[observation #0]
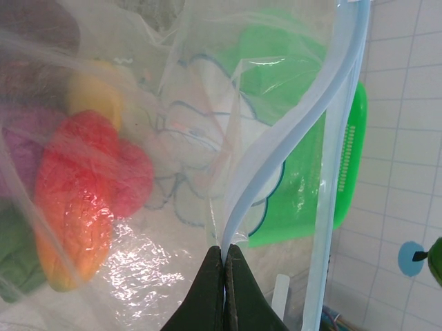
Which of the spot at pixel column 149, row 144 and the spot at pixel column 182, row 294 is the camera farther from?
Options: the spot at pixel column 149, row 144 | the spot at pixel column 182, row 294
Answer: the spot at pixel column 182, row 294
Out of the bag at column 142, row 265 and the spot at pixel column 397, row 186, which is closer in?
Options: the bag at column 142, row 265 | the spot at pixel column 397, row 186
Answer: the bag at column 142, row 265
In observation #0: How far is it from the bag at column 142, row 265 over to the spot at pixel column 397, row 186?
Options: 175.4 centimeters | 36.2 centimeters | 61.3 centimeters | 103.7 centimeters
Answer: 61.3 centimeters
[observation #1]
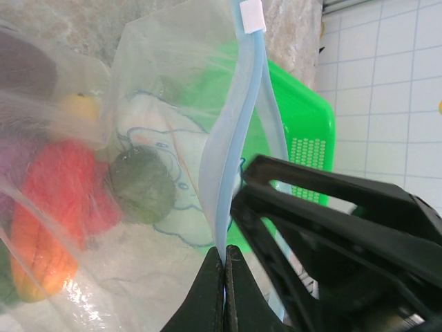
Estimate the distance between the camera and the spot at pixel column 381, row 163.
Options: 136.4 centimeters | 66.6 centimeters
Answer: 66.6 centimeters
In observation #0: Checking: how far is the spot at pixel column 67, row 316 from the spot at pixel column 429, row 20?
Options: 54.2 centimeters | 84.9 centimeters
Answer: 84.9 centimeters
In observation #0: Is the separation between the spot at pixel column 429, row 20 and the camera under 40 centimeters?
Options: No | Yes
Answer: No
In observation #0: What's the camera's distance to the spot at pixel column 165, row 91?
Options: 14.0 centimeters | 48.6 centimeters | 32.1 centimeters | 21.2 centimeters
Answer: 32.1 centimeters
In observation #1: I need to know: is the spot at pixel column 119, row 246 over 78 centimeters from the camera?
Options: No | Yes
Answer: No
